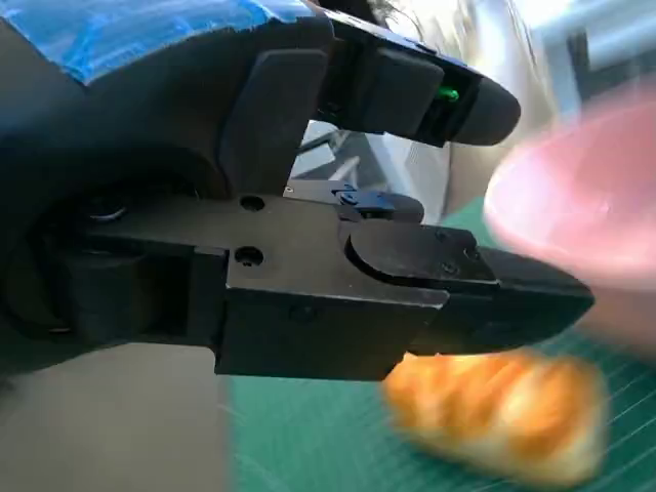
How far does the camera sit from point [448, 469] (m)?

~0.219 meters

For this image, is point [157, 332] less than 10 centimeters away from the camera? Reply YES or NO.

YES

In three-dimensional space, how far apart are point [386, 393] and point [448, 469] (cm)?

~5.1 centimeters

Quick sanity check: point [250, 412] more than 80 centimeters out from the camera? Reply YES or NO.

NO

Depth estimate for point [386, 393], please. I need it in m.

~0.242 meters

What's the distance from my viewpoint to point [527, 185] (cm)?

~28.1 centimeters

